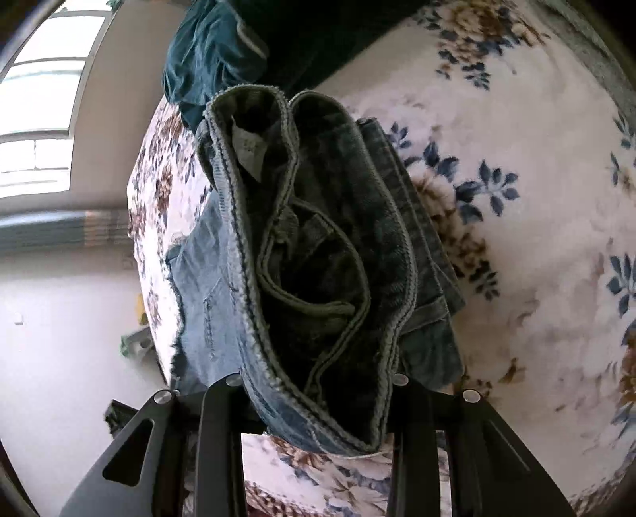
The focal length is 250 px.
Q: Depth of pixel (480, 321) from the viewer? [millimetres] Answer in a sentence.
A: The distance from the camera to pixel (480, 321) is 156 mm.
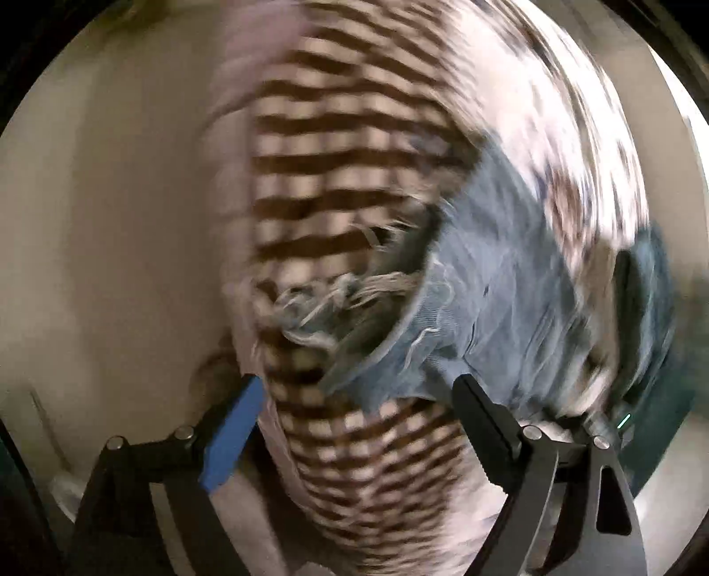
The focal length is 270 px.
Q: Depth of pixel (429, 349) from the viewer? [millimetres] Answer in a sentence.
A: The distance from the camera to pixel (429, 349) is 198 mm.
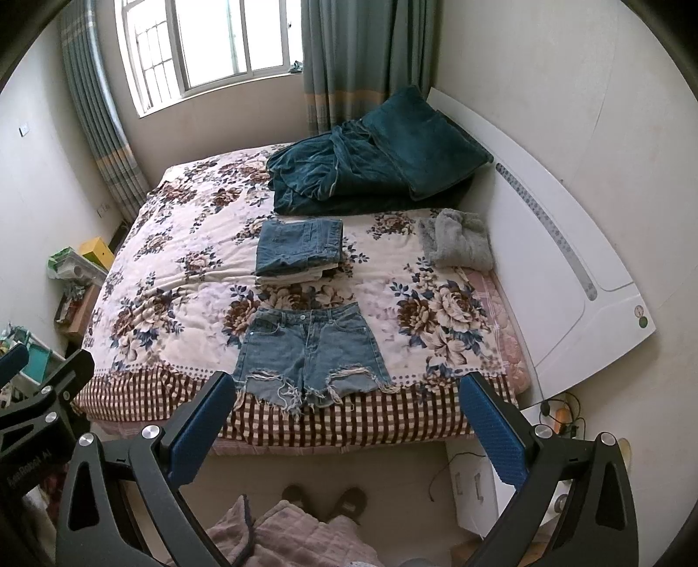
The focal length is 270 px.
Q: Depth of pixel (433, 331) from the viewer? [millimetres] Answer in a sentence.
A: The distance from the camera to pixel (433, 331) is 809 mm.
